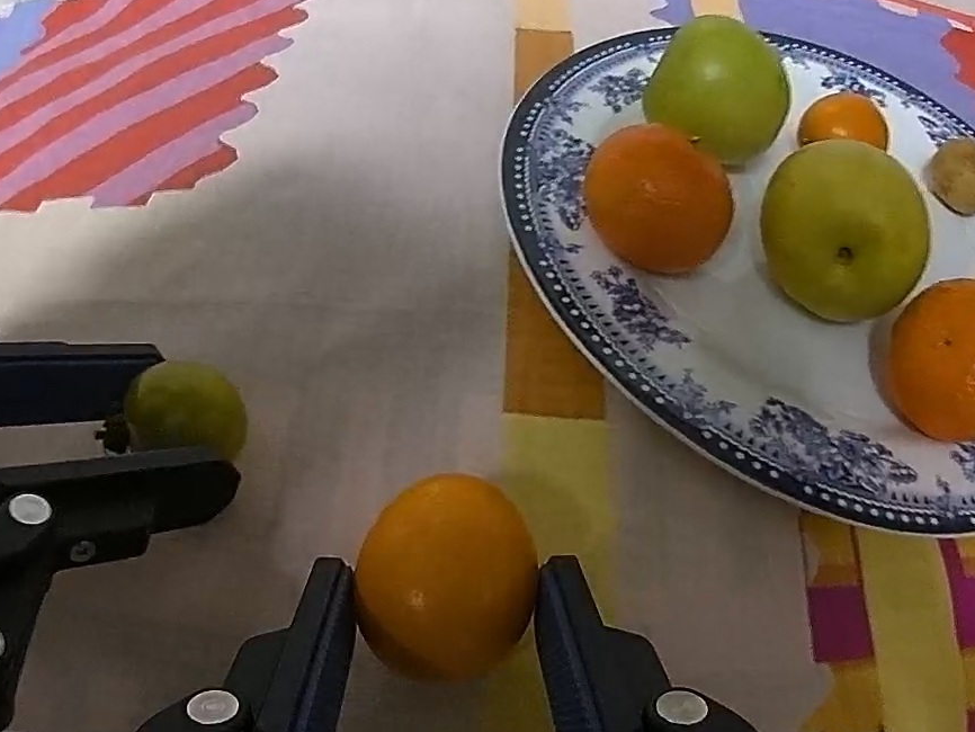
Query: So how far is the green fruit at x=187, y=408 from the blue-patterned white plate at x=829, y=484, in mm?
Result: About 139 millimetres
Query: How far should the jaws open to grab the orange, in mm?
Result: About 31 millimetres
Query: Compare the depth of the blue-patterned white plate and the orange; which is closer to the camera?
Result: The orange
